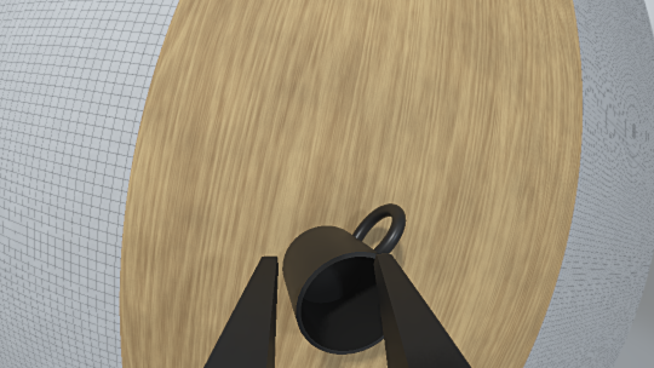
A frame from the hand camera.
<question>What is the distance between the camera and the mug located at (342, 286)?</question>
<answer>Approximately 10.1 in</answer>
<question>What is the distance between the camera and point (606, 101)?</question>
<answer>Approximately 61.0 in</answer>
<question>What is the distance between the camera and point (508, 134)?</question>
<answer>Approximately 11.8 in</answer>
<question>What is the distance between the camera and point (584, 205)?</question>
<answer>Approximately 58.6 in</answer>
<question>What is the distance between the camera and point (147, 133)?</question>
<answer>Approximately 8.4 in</answer>
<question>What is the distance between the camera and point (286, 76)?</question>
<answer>Approximately 9.4 in</answer>
